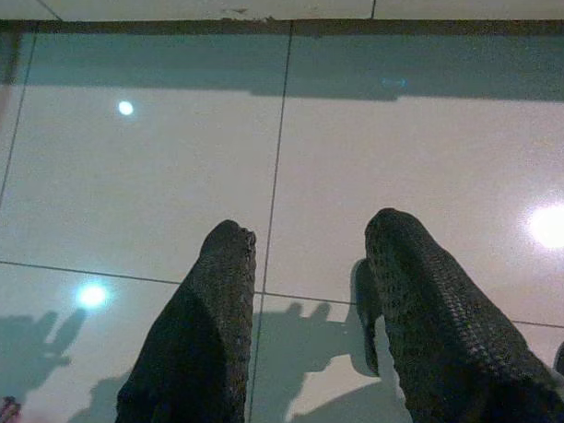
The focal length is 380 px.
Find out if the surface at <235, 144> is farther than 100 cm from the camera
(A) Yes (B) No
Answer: (B)
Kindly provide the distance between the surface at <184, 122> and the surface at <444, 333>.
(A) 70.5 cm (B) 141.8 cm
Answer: (A)
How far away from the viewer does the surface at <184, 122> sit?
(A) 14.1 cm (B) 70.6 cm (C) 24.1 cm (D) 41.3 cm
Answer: (B)
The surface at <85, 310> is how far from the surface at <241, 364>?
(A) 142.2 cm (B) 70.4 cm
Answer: (B)
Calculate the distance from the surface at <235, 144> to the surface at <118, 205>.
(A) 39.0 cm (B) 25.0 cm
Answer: (B)
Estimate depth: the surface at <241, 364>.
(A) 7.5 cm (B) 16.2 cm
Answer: (A)
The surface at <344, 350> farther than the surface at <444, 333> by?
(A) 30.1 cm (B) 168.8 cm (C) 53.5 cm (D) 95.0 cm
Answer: (C)
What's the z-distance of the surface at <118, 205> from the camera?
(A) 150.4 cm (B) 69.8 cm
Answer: (B)
